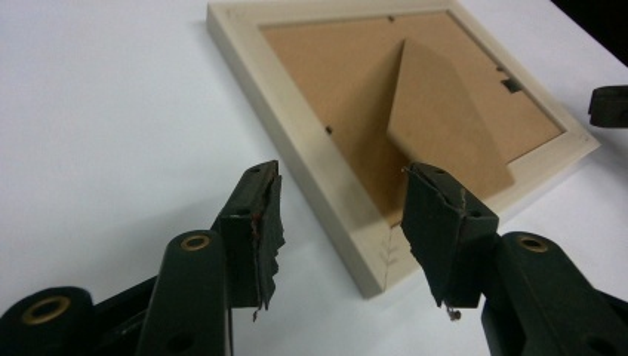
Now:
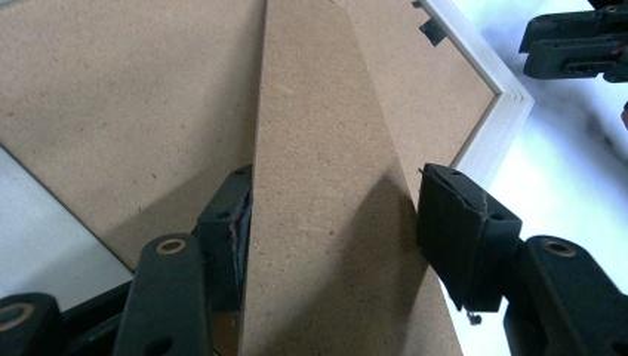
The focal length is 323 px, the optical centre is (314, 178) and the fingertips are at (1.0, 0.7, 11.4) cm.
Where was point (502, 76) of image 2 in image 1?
[569, 121]
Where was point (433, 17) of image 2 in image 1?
[511, 78]
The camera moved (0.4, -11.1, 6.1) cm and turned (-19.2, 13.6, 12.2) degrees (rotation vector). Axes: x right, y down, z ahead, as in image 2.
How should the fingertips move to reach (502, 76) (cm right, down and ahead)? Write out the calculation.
Match in image 1: (569, 121)
Lens distortion: small
With the camera's turn undone = (569, 121) rotated by (19.2, -13.6, -12.2) degrees = (460, -31)
Shift in y = -31 − 76 = -107 px
Pixels from centre = -31 − 178 = -209 px
Depth = (focal length × move down − pixels from centre × move ahead) / shift = (323 × (-11.1) − (-209) × 6.1) / (-107) = (-3585.3 − (-1274.9)) / (-107) = -2310.4 / (-107) = 21.6 cm
Right of the camera ≈ 12.7 cm
Down from the camera ≈ -6.9 cm
Offset = (right, down, depth) − fingertips = (12.7, -6.9, 21.6) − (1.0, 0.7, 11.4) = (11.7, -7.6, 10.2) cm
If I closed now, would that point be between the fingertips? no
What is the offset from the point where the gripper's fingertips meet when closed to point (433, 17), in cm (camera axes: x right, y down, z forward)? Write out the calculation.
Match in image 1: (511, 78)
Lens distortion: small
With the camera's turn undone = (511, 78) rotated by (19.2, -13.6, -12.2) degrees = (406, -77)
Shift in y = -77 − 17 = -94 px
Pixels from centre = -77 − 178 = -255 px
Depth = (focal length × move down − pixels from centre × move ahead) / shift = (323 × (-11.1) − (-255) × 6.1) / (-94) = (-3585.3 − (-1555.5)) / (-94) = -2029.8 / (-94) = 21.6 cm
Right of the camera = (x − centre x) × depth / focal length = (433 − 314) × 21.6 / 323 = 8.0 cm
Down from the camera = (y − centre y) × depth / focal length = (17 − 178) × 21.6 / 323 = -10.8 cm
Offset = (right, down, depth) − fingertips = (8.0, -10.8, 21.6) − (1.0, 0.7, 11.4) = (7.0, -11.5, 10.2) cm
If I closed now, would that point be between the fingertips? no
